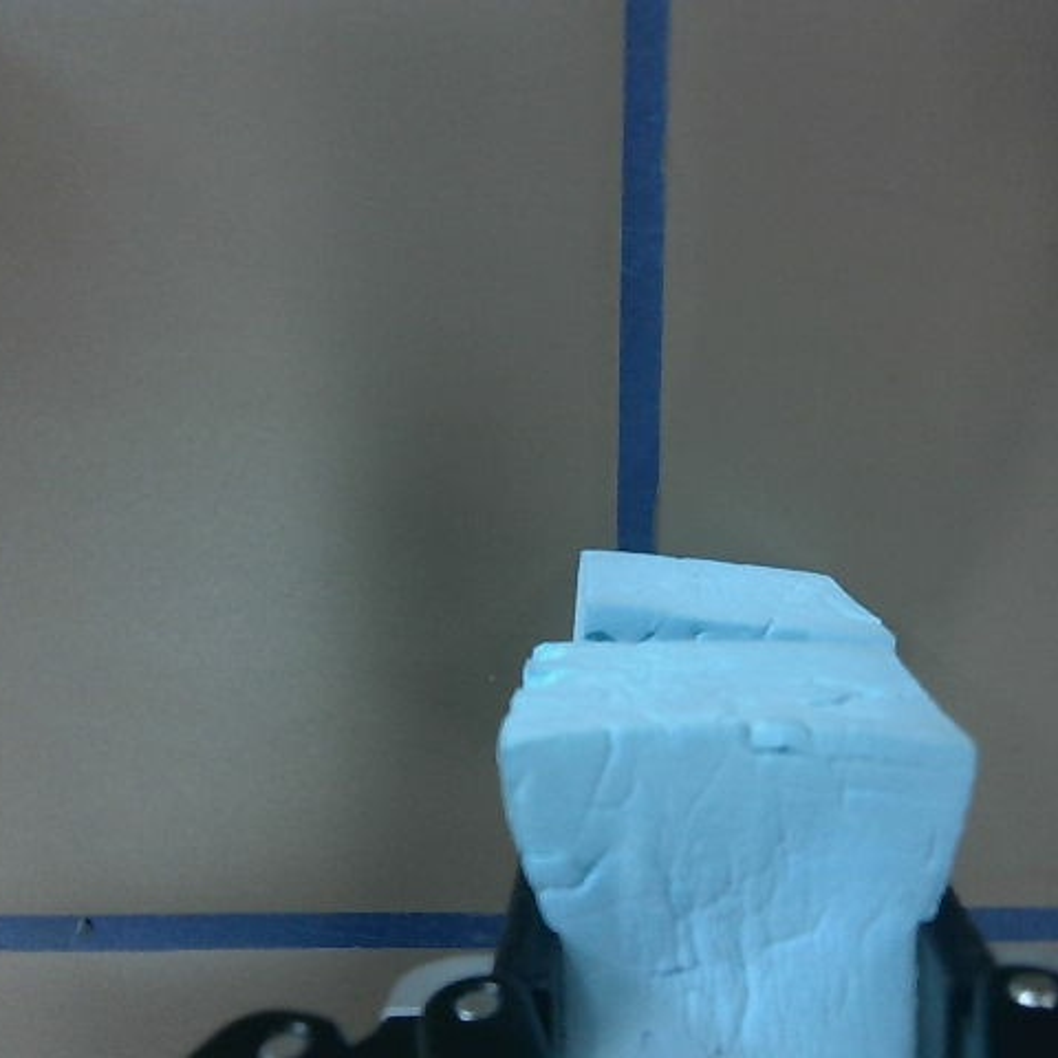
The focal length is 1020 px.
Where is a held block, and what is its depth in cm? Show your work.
Position in the image: (737, 847)
Edge pixels: (519, 846), (953, 846)
Size in the image = 953 - 519 = 434 px
Actual size ≈ 6.1 cm
Distance = focal length × actual size / size in the image = 1020 × 6.1 / 434 = 14.3 cm
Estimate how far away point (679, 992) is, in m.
0.15
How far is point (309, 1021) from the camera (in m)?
0.11
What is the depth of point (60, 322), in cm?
23.5
